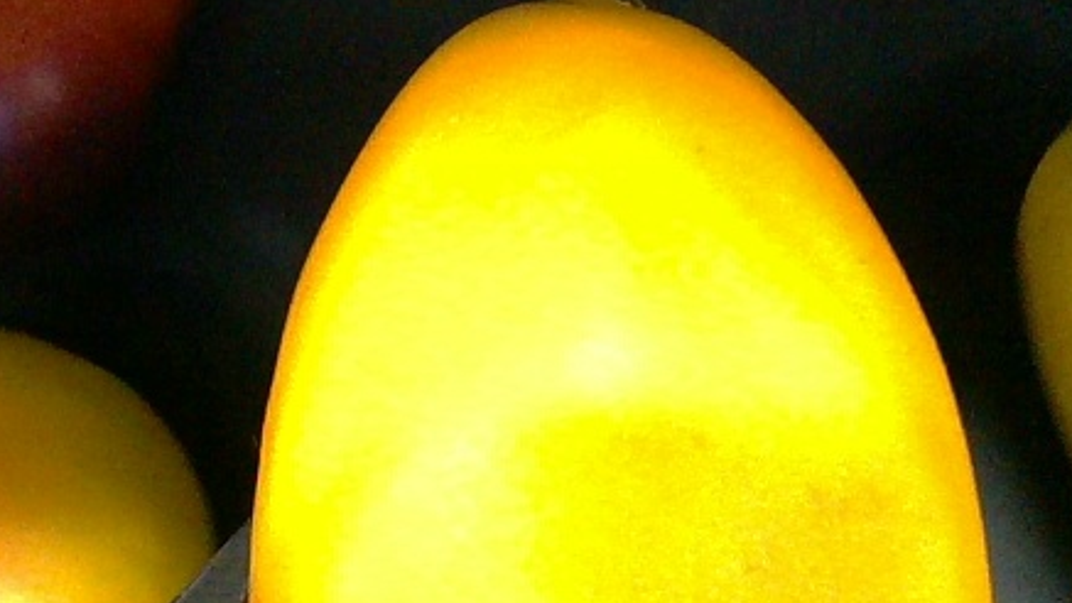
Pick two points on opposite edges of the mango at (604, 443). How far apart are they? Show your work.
Physical size: about 5.0 cm
Opposite edges: (263, 443), (965, 443)
Apparent size = 965 - 263 = 702 px
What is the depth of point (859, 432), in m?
0.06
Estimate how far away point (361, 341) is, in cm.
6.5
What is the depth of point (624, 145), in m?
0.07
